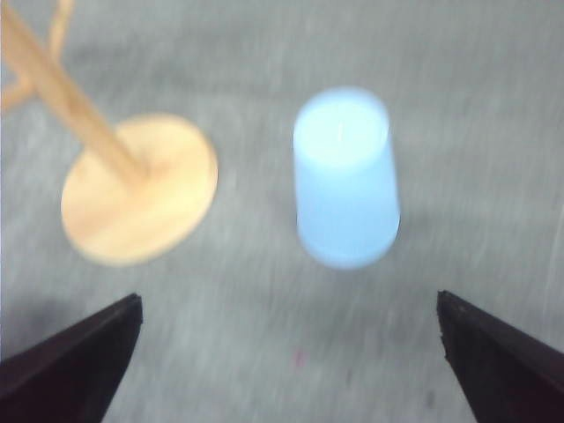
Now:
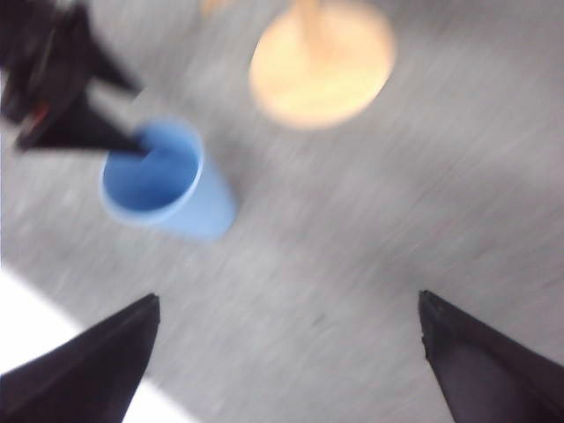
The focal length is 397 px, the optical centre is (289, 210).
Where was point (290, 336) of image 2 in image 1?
out of view
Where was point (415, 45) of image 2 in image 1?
[236, 150]
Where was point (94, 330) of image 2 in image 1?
on the gripper
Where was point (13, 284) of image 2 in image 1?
out of view
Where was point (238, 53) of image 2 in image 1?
[47, 195]
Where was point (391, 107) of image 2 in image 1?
[223, 221]
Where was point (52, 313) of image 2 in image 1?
out of view
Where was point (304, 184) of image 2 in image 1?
hidden
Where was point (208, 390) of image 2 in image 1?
out of view
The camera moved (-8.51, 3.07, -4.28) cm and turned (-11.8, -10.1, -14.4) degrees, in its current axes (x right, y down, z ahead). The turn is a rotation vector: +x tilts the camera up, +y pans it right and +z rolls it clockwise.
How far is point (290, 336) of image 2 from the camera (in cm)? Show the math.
Match in image 1: out of view, so can't triangulate
Estimated depth ≈ 32.9 cm
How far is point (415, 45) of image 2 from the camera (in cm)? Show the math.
Match in image 1: (236, 150)
Lens distortion: small
With the camera's turn undone = (236, 150) rotated by (11.8, 10.1, 14.4) degrees = (333, 60)
Shift in x = 333 - 415 = -82 px
Pixels from centre = 333 - 289 = 44 px
Depth = (focal length · move right - pixels from centre · move ahead) / shift = (397 · (-8.51) - 44 · (-4.28)) / (-82) = (-3378.47 - (-188.32)) / (-82) = -3190.15 / (-82) = 38.9 cm
